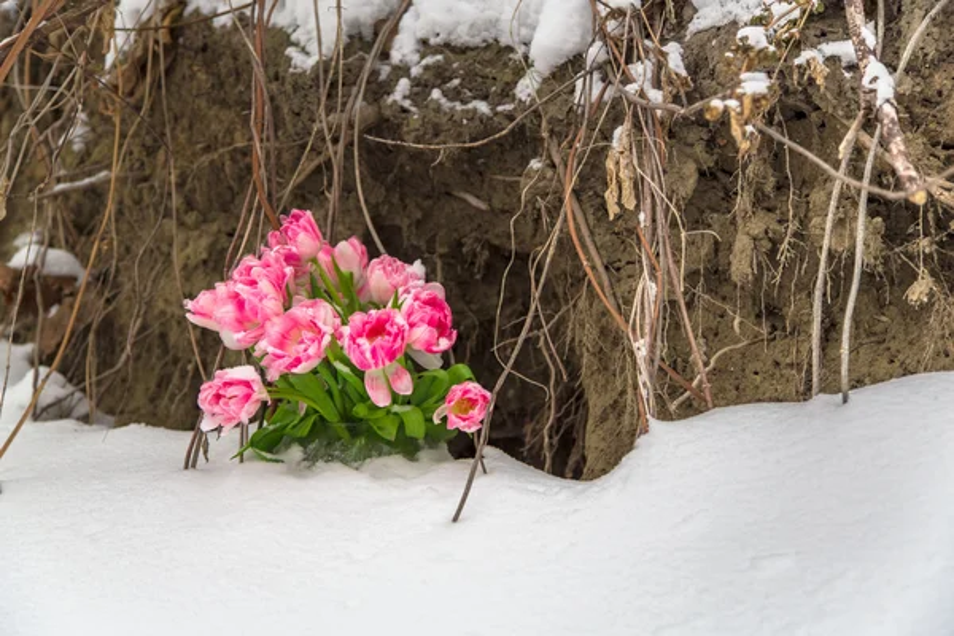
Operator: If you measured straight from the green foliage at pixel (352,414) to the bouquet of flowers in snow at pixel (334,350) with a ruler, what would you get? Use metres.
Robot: 0.07 metres
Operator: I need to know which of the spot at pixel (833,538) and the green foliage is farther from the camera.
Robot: the green foliage
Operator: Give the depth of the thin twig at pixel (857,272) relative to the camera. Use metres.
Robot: 1.28 metres
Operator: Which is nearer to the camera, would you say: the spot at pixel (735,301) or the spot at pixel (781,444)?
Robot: the spot at pixel (781,444)
